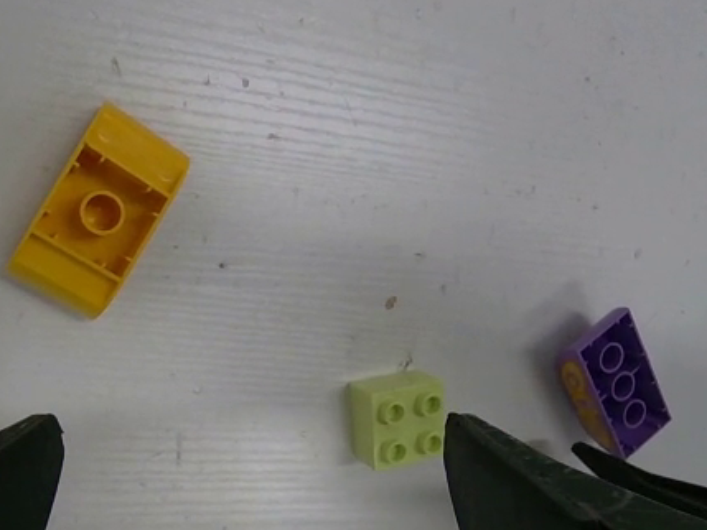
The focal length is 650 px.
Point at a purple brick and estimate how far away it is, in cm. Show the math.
Location: (607, 372)
Edge pixels: (572, 402), (652, 371)
Apparent size = √((652 − 572)² + (402 − 371)²) = 86 px
Real size ≈ 3.7 cm
Depth = focal length × real size / apparent size = 650 × 3.7 / 86 = 28.0 cm
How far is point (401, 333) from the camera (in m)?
0.261
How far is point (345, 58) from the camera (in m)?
0.230
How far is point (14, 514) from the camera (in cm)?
12.6
